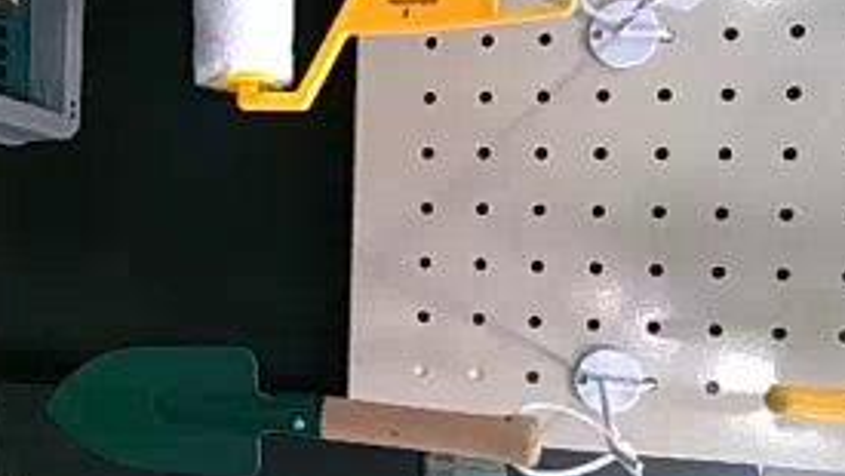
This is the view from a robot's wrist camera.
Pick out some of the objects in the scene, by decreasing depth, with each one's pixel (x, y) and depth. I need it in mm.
white round hook: [616, 379], 334 mm
white round hook: [637, 44], 325 mm

